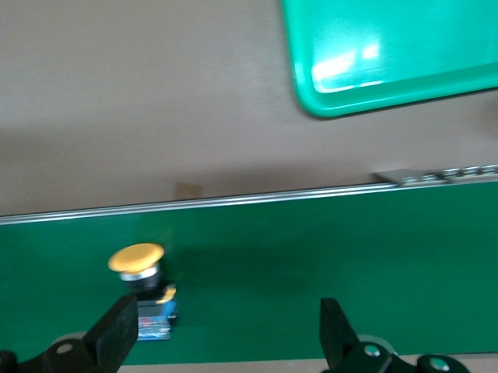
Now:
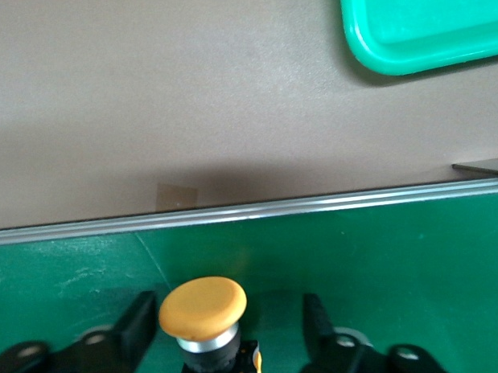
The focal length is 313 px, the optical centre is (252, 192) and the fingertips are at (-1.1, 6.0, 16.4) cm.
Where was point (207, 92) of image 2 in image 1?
[209, 122]
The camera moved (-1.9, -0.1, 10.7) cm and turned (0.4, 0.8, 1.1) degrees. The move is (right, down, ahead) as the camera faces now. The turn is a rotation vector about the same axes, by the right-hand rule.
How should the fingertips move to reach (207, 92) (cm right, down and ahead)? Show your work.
Same point in image 1: (209, 122)
Lens distortion: small
Without the rotation = (209, 122) rotated by (-0.4, -0.8, -1.1) degrees = (203, 125)
Shift in y = 125 - 92 = 33 px
Pixels from centre = 125 - 192 = -67 px
Depth = (focal length · move down - pixels from centre · move ahead) / shift = (313 · (-0.1) - (-67) · 10.7) / 33 = (-31.3 - (-716.9)) / 33 = 685.6 / 33 = 20.8 cm
Right of the camera = (x - centre x) · depth / focal length = (207 - 252) · 20.8 / 313 = -3.0 cm
Down from the camera = (y - centre y) · depth / focal length = (92 - 192) · 20.8 / 313 = -6.6 cm
From the fingertips = (right, down, depth) - fingertips = (-3.0, -6.6, 20.8) - (-1.1, 6.0, 16.4) = (-1.9, -12.6, 4.4) cm
Between the fingers? no
